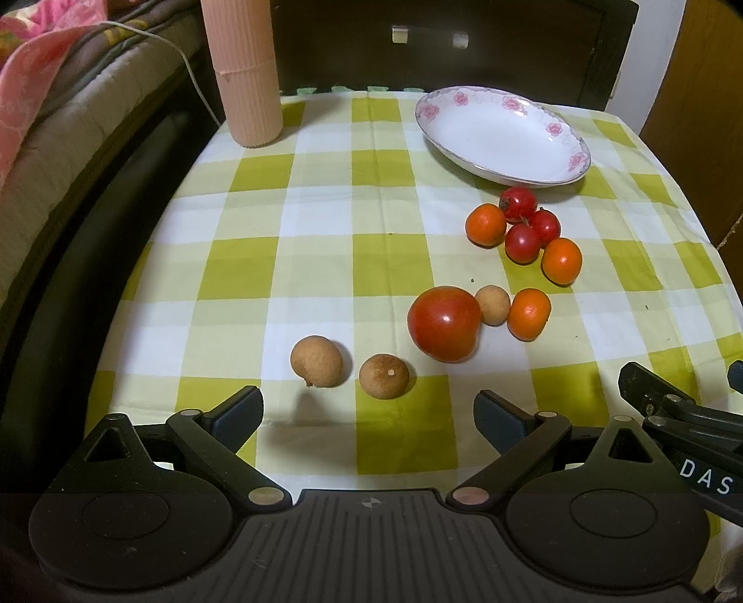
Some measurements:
Measured side to side, is the big red tomato larger than 0.067 m? Reply YES or NO.
NO
how far the tall ribbed pink container at column 246, row 69 from the big red tomato at column 443, row 322
0.266 m
Which is nearest the camera out of the tall ribbed pink container and the big red tomato?
The big red tomato is closest.
